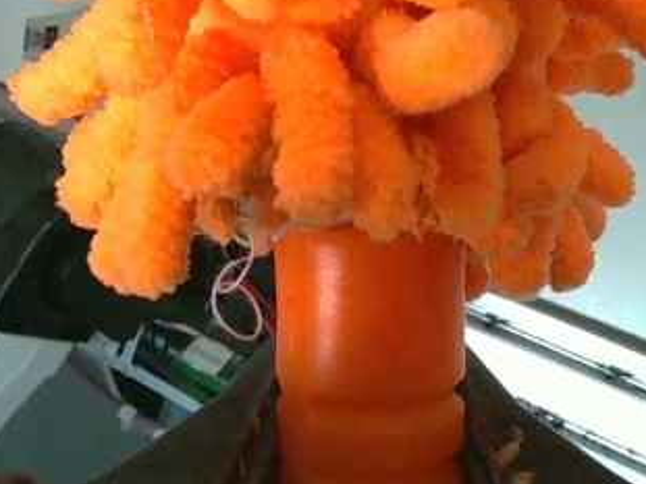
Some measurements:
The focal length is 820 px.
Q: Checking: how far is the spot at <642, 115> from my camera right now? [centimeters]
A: 33 cm
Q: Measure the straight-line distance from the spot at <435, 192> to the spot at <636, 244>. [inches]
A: 10 in
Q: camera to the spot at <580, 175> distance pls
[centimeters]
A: 10 cm
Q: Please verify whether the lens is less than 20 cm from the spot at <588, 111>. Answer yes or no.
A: no
